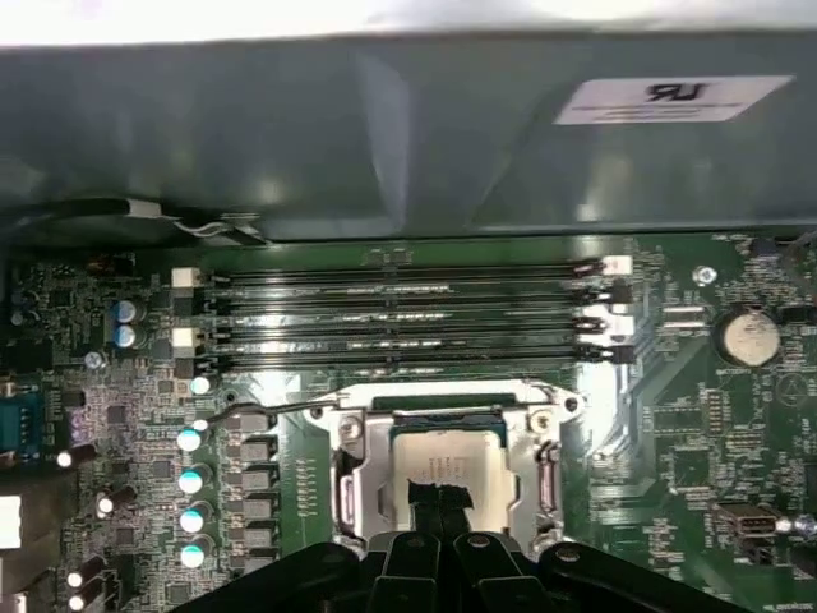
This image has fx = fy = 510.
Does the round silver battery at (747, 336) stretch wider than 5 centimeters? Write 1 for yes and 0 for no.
0
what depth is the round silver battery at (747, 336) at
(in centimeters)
18.4 centimeters from the camera.
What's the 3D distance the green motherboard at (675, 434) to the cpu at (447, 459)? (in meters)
It comes to 0.088 meters.
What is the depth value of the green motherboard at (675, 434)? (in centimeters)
Roughly 19.0 centimeters.
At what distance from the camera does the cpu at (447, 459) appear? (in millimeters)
The camera is 180 millimeters from the cpu at (447, 459).
